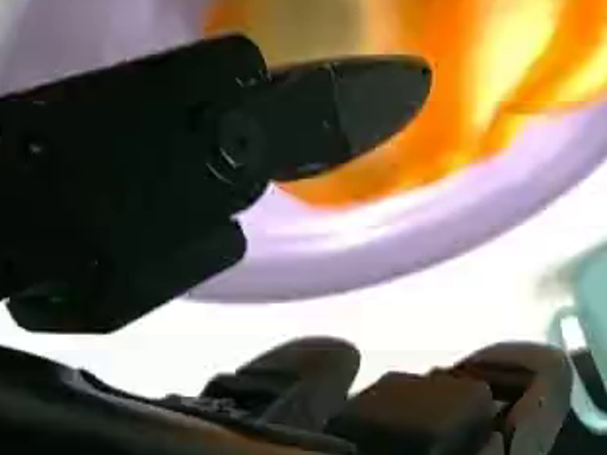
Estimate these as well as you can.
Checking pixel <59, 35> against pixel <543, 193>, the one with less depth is pixel <59, 35>.
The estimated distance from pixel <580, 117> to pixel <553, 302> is 0.211 meters.
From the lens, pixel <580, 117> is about 0.255 meters away.
